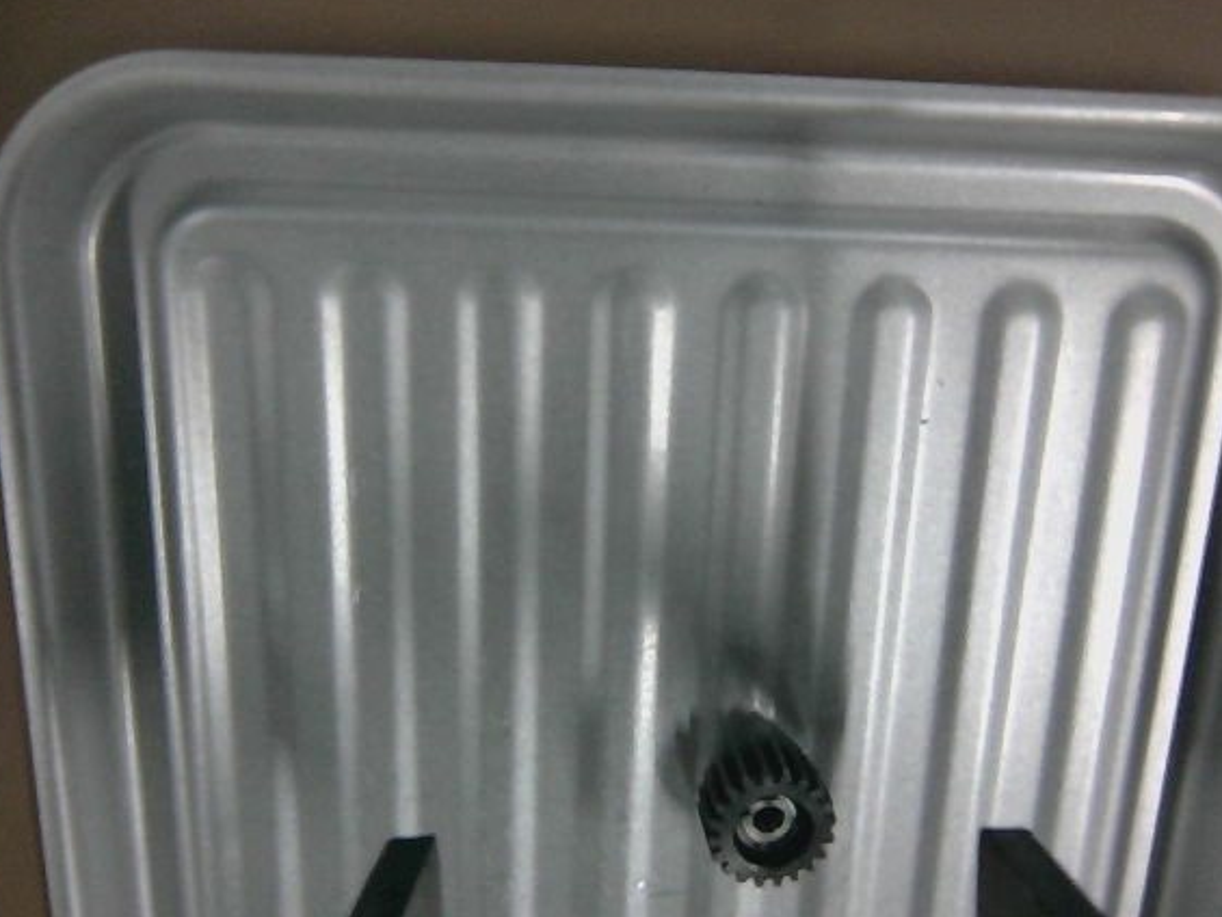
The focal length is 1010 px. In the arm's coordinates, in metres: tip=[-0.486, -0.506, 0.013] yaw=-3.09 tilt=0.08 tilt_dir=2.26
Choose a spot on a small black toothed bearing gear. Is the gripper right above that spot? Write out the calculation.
Small black toothed bearing gear: pixel (766, 812)
Spot straight below the gripper: (699, 849)
Error right in the image ≈ 0.011 m
Error up in the image ≈ 0.005 m
Image right, in the arm's axes = (cos(yaw), sin(yaw)) = (cos(-3.09), sin(-3.09)) = (-0.999, -0.052)
Image up, in the arm's axes = (-sin(yaw), cos(yaw)) = (0.052, -0.999)
Move = error right * image right + error up * image up = 0.011 * (-0.999, -0.052) + 0.005 * (0.052, -0.999) = (-0.011, -0.006) m
Target = tip + move = (-0.486, -0.506) + (-0.011, -0.006) = (-0.497, -0.512) m
Length of the move = sqrt((-0.011)^2 + (-0.006)^2) = 0.013 m
Lined up (within 0.02 m)? 0.013 < 0.02, so yes
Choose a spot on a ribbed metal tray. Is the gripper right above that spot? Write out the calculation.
Ribbed metal tray: pixel (455, 405)
Spot straight below the gripper: (699, 849)
Error right in the image ≈ -0.036 m
Error up in the image ≈ 0.073 m
Image right, in the arm's axes = (cos(yaw), sin(yaw)) = (cos(-3.09), sin(-3.09)) = (-0.999, -0.052)
Image up, in the arm's axes = (-sin(yaw), cos(yaw)) = (0.052, -0.999)
Move = error right * image right + error up * image up = -0.036 * (-0.999, -0.052) + 0.073 * (0.052, -0.999) = (0.040, -0.071) m
Target = tip + move = (-0.486, -0.506) + (0.040, -0.071) = (-0.446, -0.577) m
Length of the move = sqrt(0.040^2 + (-0.071)^2) = 0.081 m
Lined up (within 0.02 m)? 0.081 >= 0.02, so no
